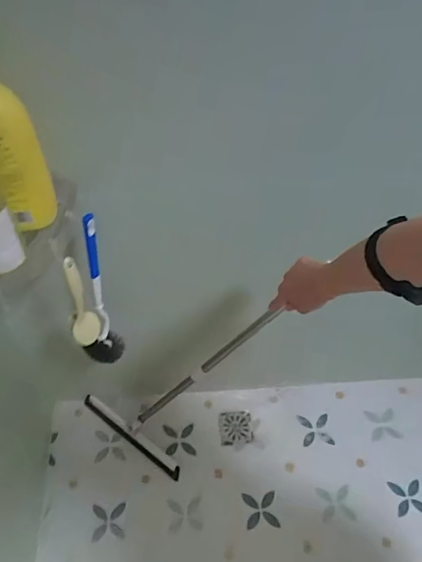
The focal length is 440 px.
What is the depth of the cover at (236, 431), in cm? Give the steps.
Edges: (235, 411), (235, 447)
Real size: about 10.6 cm
Size in the image = 447 - 411 = 36 px
Distance from the camera = focal length * real size / size in the image = 440 * 10.6 / 36 = 129.6 cm
